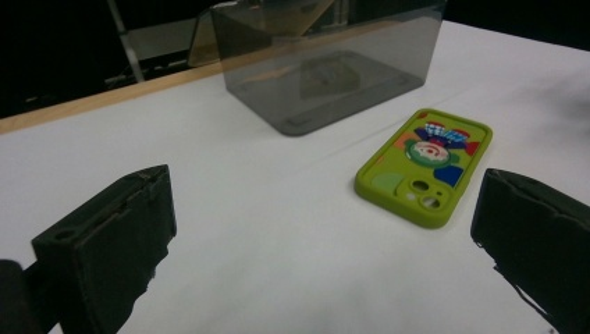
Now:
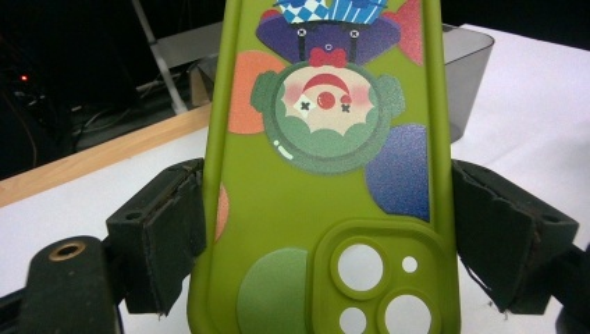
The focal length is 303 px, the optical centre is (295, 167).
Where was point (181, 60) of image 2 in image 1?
[151, 52]
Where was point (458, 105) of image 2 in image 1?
[420, 51]
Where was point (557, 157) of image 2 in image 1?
[492, 97]
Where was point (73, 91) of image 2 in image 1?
[29, 78]
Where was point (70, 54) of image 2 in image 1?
[29, 39]
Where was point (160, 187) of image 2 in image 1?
on the gripper
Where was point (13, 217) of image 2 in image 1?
[24, 139]
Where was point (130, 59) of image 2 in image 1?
[97, 47]
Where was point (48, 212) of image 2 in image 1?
[60, 134]
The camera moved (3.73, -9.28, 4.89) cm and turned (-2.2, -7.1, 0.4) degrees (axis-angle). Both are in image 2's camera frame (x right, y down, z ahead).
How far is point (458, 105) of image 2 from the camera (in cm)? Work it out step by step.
In image 1: (420, 51)
Lens distortion: small
Without the rotation = (420, 51) rotated by (2.2, 7.1, -0.4) degrees = (468, 29)
Disparity in y = 29 - 105 = -76 px
Pixels from centre = 29 - 167 = -138 px
Depth = (focal length * move down - pixels from centre * move ahead) / disparity = (303 * (-9.28) - (-138) * 4.89) / (-76) = (-2811.84 - (-674.82)) / (-76) = -2137.02 / (-76) = 28.1 cm
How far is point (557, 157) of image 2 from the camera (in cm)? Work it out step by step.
In image 1: (492, 97)
Lens distortion: small
Without the rotation = (492, 97) rotated by (2.2, 7.1, -0.4) degrees = (552, 75)
Disparity in y = 75 - 157 = -82 px
Pixels from centre = 75 - 167 = -92 px
Depth = (focal length * move down - pixels from centre * move ahead) / disparity = (303 * (-9.28) - (-92) * 4.89) / (-82) = (-2811.84 - (-449.88)) / (-82) = -2361.96 / (-82) = 28.8 cm
